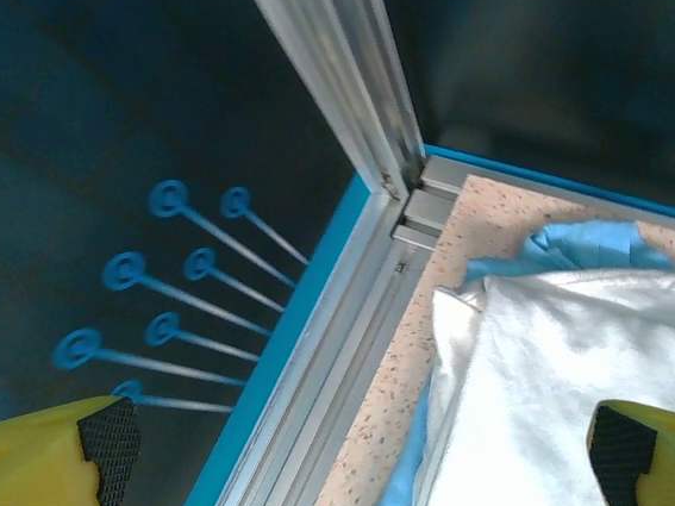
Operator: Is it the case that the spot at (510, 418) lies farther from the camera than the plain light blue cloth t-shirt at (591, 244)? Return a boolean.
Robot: False
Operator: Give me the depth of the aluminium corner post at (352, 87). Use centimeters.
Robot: Roughly 25.9 cm.
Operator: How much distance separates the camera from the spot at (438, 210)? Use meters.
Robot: Close to 0.318 m.
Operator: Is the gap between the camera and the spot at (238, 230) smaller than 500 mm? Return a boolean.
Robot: True
